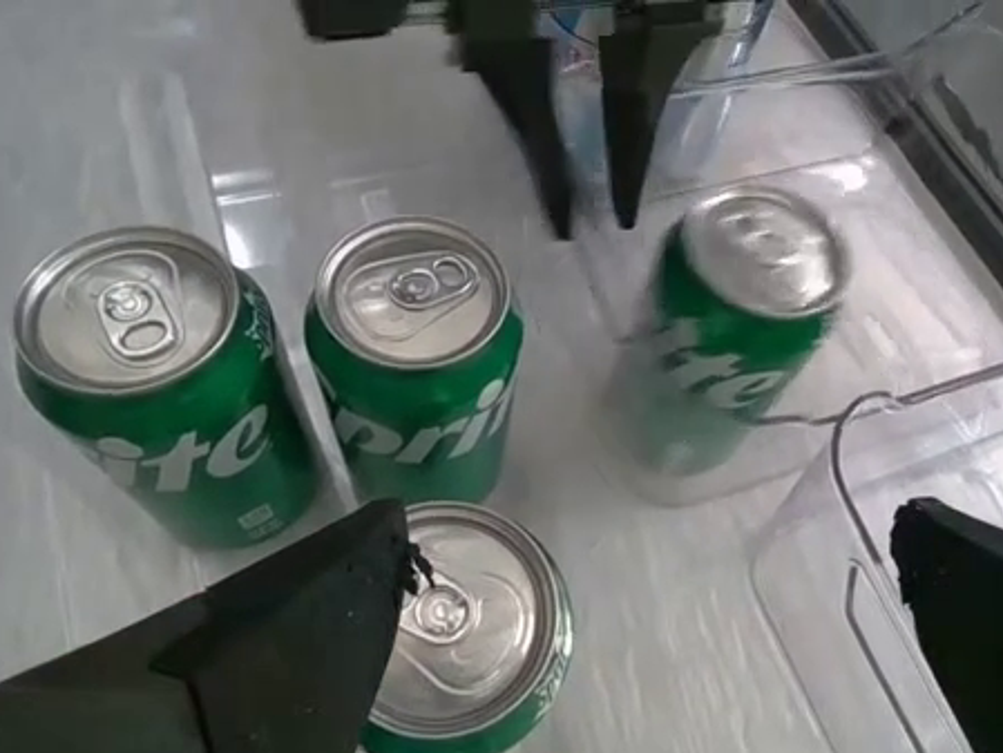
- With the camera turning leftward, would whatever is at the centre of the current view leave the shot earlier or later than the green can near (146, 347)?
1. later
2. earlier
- 2
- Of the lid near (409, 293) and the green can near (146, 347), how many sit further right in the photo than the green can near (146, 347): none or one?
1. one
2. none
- 1
